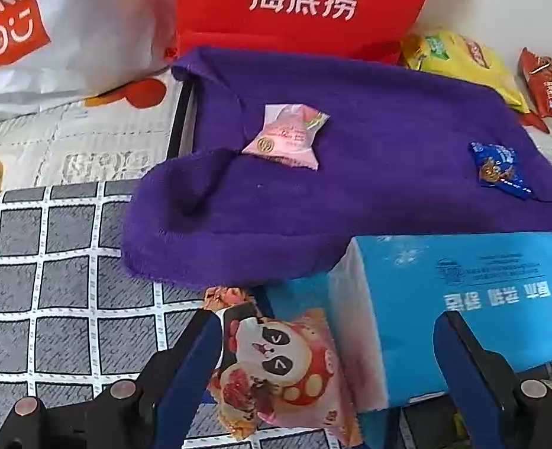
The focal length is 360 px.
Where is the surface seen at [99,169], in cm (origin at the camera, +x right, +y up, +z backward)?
(-13.7, 4.1, -25.5)

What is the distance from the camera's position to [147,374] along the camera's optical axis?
3.17 inches

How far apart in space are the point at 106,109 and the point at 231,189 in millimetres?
154

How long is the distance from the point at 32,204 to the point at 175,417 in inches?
8.54

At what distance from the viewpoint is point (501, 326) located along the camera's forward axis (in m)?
0.154

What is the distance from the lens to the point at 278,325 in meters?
0.162

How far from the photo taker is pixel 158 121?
294mm

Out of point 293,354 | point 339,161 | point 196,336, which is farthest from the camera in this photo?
point 339,161

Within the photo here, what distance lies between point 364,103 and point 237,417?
29.6cm

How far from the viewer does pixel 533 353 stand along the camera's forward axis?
14.9 cm

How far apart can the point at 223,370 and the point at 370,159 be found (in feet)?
0.698

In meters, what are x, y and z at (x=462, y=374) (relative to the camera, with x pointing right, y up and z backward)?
(0.048, -0.040, -0.081)

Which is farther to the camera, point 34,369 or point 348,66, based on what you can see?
point 348,66

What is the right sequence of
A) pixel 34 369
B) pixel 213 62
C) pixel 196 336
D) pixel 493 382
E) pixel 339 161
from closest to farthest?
pixel 493 382
pixel 196 336
pixel 34 369
pixel 339 161
pixel 213 62

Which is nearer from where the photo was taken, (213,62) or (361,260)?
(361,260)

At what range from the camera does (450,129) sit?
0.327 m

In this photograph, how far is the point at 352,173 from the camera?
0.904ft

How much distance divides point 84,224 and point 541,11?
624 millimetres

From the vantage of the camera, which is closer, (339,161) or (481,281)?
(481,281)

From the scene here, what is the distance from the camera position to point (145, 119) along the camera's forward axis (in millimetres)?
294

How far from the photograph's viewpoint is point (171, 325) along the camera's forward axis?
0.197 metres

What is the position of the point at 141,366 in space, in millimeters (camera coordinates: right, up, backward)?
(-76, -77, -182)

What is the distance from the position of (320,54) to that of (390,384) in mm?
295
